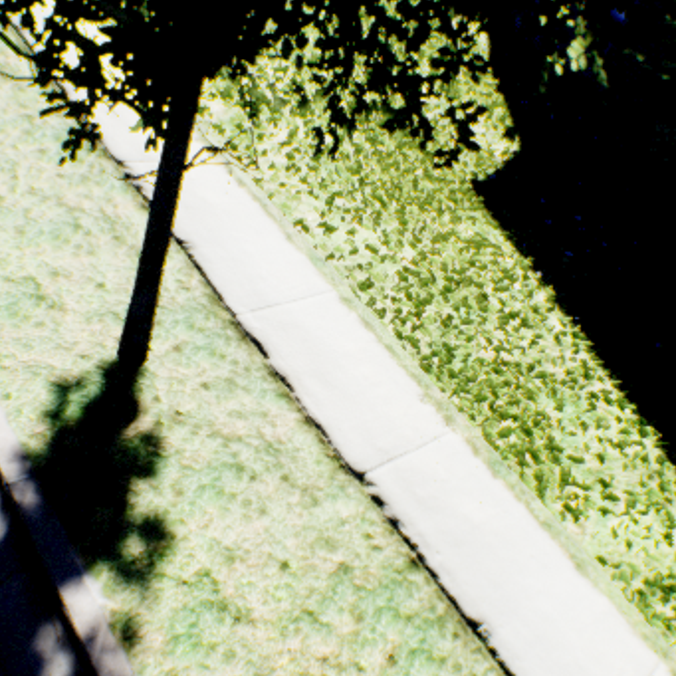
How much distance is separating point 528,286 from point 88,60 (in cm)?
627

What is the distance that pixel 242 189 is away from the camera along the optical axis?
687cm

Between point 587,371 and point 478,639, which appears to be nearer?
point 478,639

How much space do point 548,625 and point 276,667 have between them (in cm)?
201

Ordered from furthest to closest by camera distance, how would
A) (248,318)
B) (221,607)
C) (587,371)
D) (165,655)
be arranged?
1. (587,371)
2. (248,318)
3. (221,607)
4. (165,655)

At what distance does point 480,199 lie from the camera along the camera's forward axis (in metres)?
8.77

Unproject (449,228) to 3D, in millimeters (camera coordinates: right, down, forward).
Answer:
(1391, -1367, 7950)

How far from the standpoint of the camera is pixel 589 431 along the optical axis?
626 cm

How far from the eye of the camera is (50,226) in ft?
17.5

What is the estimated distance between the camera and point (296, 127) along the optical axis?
333 inches

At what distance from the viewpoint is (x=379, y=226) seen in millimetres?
7507

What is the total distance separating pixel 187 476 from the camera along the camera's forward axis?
4.17 m

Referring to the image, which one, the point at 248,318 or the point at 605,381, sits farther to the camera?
the point at 605,381

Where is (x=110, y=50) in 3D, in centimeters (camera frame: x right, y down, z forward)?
(-102, -129, 286)

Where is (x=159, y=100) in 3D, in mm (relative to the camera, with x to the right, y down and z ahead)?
(-795, -1063, 2840)

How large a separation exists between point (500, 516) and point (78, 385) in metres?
3.29

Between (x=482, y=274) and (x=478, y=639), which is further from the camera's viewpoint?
(x=482, y=274)

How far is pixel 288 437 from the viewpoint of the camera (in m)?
4.71

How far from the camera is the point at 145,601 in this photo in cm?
352

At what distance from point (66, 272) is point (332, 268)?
260 centimetres

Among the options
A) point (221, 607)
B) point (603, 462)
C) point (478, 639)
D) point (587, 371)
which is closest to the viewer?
point (221, 607)

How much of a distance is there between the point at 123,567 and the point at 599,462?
14.4 ft

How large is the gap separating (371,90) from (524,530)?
349cm
